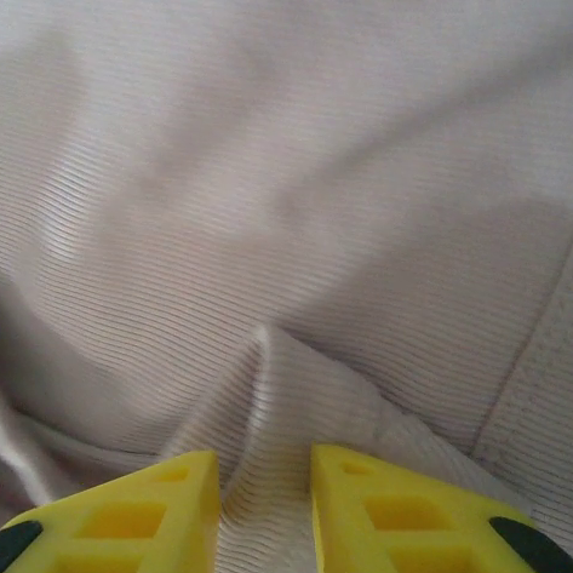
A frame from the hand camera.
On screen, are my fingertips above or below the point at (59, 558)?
above
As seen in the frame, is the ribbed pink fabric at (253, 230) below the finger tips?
no
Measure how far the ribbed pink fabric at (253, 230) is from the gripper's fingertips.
2 inches
